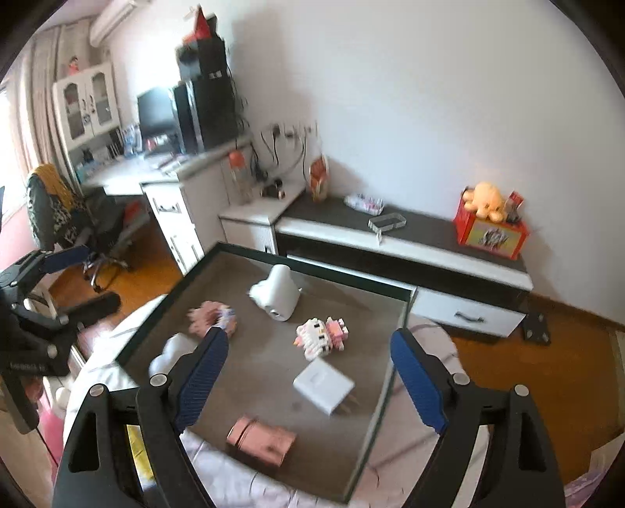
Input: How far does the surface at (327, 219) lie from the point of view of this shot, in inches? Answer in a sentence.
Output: The surface at (327, 219) sits 40.7 inches from the camera.
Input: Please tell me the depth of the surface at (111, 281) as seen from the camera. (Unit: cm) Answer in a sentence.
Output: From the lens, the surface at (111, 281) is about 139.1 centimetres away.
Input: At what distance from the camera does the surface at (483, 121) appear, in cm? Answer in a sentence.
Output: The distance from the camera to the surface at (483, 121) is 66.5 centimetres.
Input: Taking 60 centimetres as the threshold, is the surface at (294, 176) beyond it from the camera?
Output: yes
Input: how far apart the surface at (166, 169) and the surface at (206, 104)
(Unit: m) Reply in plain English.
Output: Straight-line distance, the surface at (166, 169) to the surface at (206, 104): 0.334 metres.
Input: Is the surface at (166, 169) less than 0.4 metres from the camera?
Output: no
